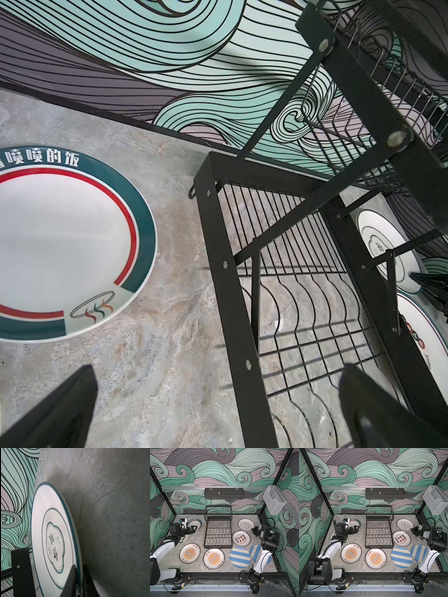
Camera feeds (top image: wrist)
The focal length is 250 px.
How long is a straight line from the fingertips to the teal-rimmed plate at (31, 249)? Answer: 234 mm
